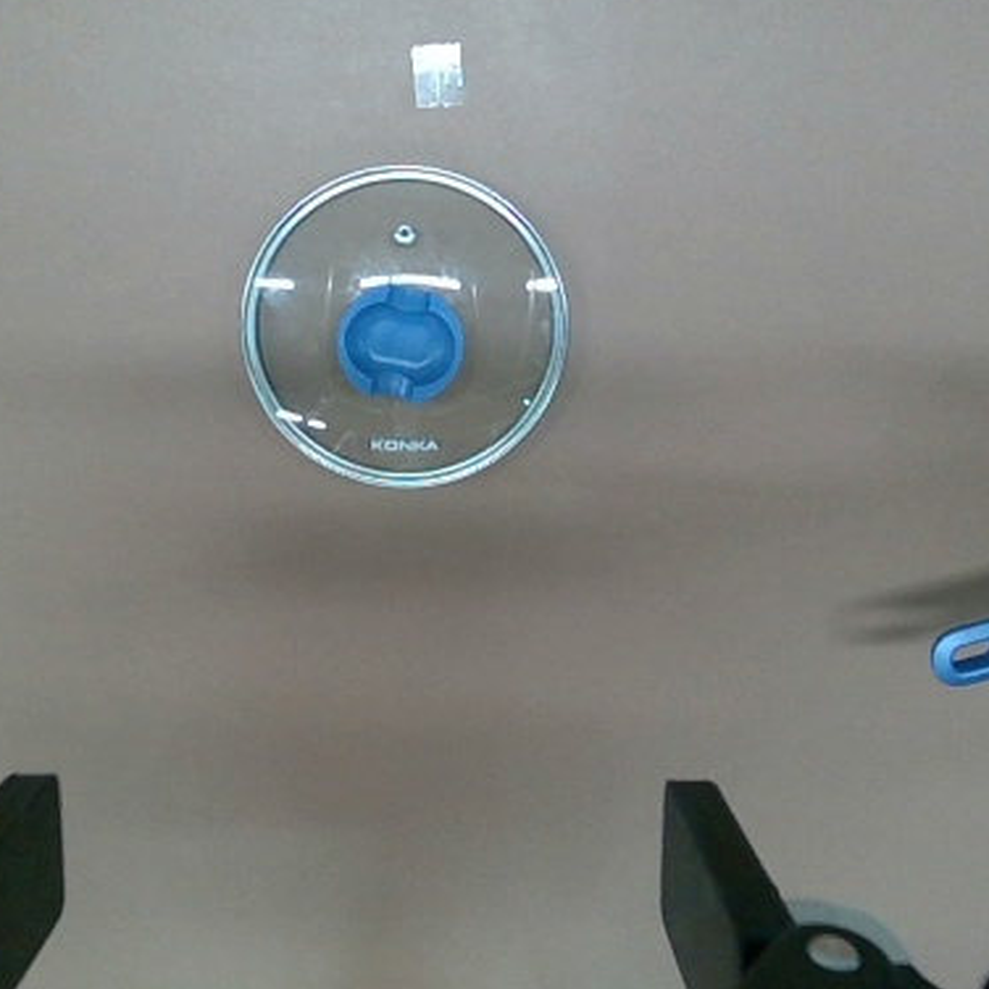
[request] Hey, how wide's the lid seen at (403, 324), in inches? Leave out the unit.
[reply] 6.5
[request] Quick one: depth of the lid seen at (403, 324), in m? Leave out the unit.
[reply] 0.487
